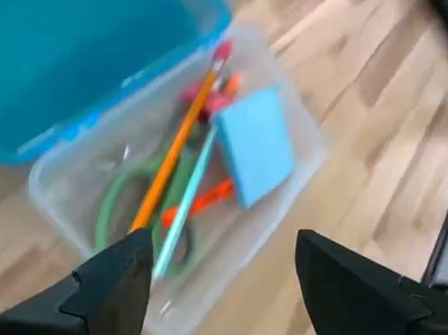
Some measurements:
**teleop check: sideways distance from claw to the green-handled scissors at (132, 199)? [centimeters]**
It comes to 5.8 cm left.

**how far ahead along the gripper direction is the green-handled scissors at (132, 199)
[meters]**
About 0.140 m, forward only.

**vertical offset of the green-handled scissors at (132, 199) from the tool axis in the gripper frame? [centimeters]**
It's 4.2 cm down.

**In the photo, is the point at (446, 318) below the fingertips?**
Yes.

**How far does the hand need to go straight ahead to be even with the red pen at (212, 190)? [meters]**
Estimated 0.173 m.

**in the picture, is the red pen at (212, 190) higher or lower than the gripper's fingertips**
In the picture, the red pen at (212, 190) appears higher than the gripper's fingertips.

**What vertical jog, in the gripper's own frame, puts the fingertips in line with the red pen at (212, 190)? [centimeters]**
You'd move 4.8 cm down.

